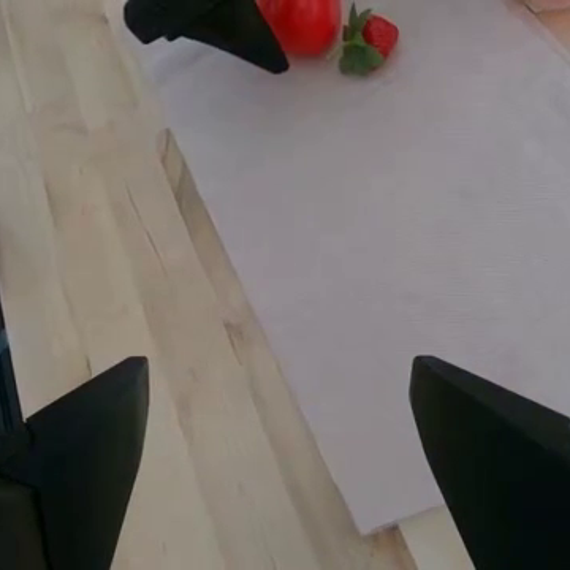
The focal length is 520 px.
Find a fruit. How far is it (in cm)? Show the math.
Position in the image: (368, 32)
Edge pixels: (342, 37), (390, 53)
Apparent size = sqrt((390 - 342)^2 + (53 - 37)^2) = 51 px
True size: about 3.2 cm
Depth = focal length * true size / apparent size = 520 * 3.2 / 51 = 32.6 cm
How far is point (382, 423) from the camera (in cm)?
27.2
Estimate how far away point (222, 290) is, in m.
0.324
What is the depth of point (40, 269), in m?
0.375
